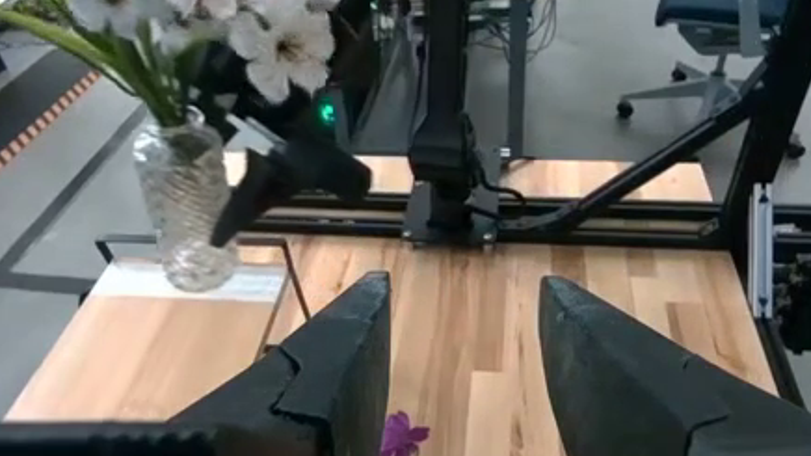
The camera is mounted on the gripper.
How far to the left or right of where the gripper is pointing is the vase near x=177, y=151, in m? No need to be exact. That's 0.16m left.
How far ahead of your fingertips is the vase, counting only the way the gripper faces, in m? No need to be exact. The vase is 0.26m ahead.
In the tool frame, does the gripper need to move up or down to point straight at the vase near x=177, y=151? You'd move down.
